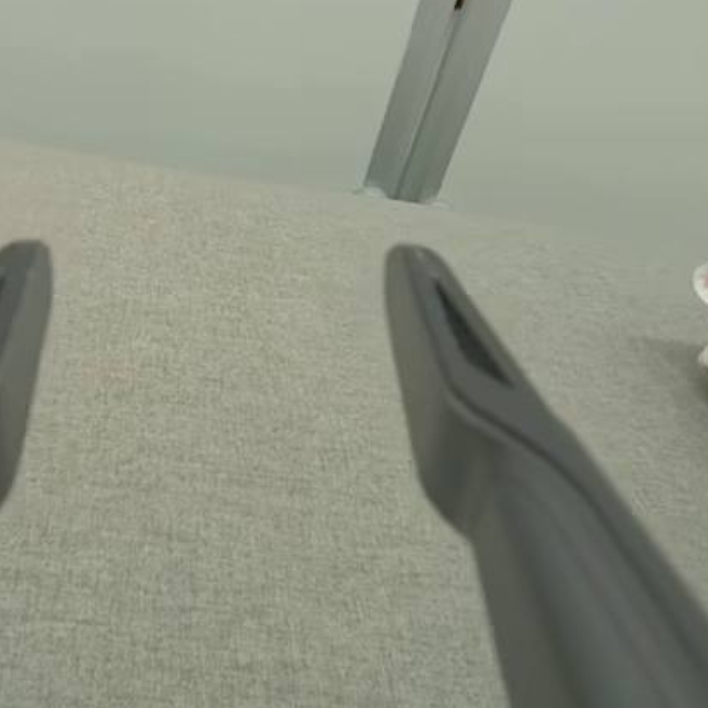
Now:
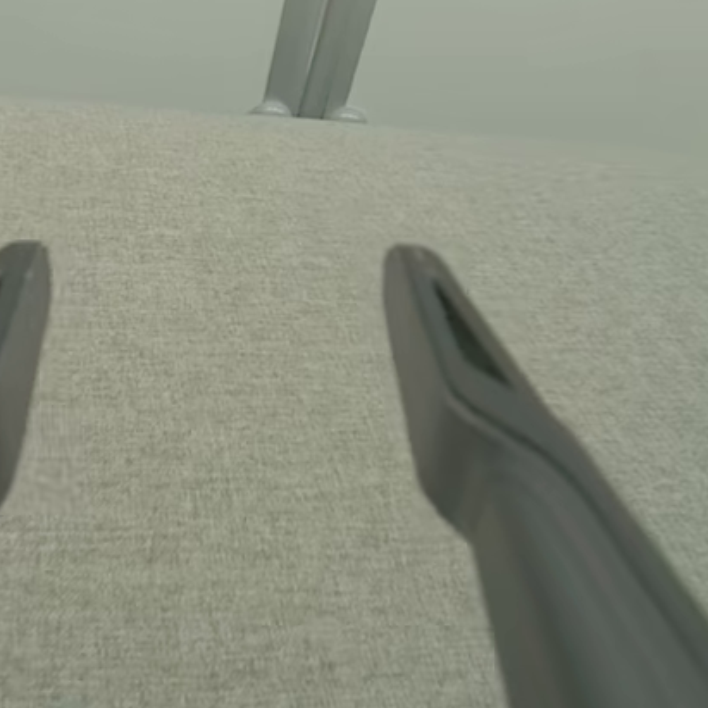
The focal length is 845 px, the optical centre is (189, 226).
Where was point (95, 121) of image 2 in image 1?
[236, 189]
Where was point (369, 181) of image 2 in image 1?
[459, 255]
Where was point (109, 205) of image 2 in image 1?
[252, 254]
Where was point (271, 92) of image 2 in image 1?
[371, 178]
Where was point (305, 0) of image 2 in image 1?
[408, 100]
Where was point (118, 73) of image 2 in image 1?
[236, 151]
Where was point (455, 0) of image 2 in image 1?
[545, 109]
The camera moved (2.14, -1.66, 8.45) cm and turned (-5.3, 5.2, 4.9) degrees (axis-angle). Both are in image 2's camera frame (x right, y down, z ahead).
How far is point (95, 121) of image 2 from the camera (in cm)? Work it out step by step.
Same point in image 1: (236, 189)
Lens distortion: small
Without the rotation = (236, 189) rotated by (5.3, -5.2, -4.9) degrees = (153, 110)
Parallax in x = 153 - 95 = 58 px
Pixels from centre = 153 - 189 = -36 px
Depth = (focal length * move right - pixels from centre * move ahead) / parallax = (845 * 2.14 - (-36) * 8.45) / 58 = (1808.3 - (-304.2)) / 58 = 2112.5 / 58 = 36.4 cm
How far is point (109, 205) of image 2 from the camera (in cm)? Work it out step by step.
Same point in image 1: (252, 254)
Lens distortion: small
Without the rotation = (252, 254) rotated by (5.3, -5.2, -4.9) degrees = (174, 174)
Parallax in x = 174 - 109 = 65 px
Pixels from centre = 174 - 189 = -15 px
Depth = (focal length * move right - pixels from centre * move ahead) / parallax = (845 * 2.14 - (-15) * 8.45) / 65 = (1808.3 - (-126.75)) / 65 = 1935.05 / 65 = 29.8 cm
